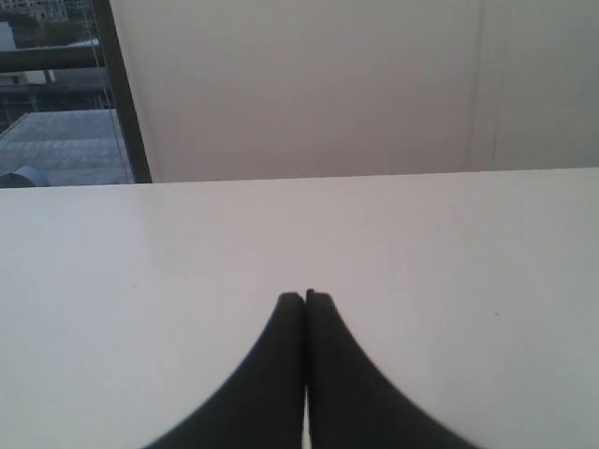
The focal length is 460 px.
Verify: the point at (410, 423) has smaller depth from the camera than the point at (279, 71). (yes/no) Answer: yes
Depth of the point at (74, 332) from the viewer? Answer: ~42.1 centimeters
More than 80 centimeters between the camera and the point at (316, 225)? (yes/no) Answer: no
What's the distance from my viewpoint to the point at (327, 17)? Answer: ~67.2 centimeters
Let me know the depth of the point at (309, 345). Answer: ~9.1 centimeters
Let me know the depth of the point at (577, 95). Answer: ~71.2 centimeters
